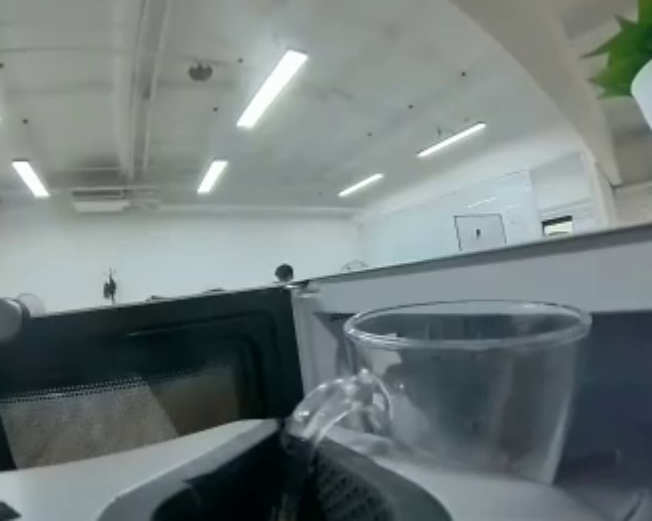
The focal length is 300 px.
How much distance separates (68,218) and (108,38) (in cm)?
408.7

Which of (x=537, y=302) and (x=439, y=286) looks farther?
(x=439, y=286)

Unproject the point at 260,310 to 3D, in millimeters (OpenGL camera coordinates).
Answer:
(-59, -45, -266)

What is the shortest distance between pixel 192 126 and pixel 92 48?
2.115m

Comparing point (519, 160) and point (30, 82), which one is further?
point (519, 160)

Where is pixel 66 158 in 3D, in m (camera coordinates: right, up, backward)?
(-4.234, 1.760, -3.822)

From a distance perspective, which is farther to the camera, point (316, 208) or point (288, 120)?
point (316, 208)

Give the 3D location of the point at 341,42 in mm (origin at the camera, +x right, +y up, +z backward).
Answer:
(261, 2712, -3363)

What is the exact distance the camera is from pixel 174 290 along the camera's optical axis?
5.601 m

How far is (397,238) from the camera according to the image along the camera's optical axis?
23.445ft

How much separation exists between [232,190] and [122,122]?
9.402 feet

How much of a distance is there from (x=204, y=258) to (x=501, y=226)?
587.3cm

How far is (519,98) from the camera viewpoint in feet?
15.847

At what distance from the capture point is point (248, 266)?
21.029ft

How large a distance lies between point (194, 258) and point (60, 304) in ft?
9.274

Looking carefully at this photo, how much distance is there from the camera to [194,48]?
2850 mm

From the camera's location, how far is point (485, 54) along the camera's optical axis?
3.802m

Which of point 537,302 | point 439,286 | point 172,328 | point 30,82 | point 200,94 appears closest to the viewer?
point 537,302

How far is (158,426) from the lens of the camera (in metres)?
0.221

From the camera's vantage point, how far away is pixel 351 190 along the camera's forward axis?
7.268 m

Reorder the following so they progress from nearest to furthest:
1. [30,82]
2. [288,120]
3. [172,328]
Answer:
1. [172,328]
2. [30,82]
3. [288,120]

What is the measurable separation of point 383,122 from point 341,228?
2934 mm

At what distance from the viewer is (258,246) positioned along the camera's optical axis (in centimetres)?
657.8
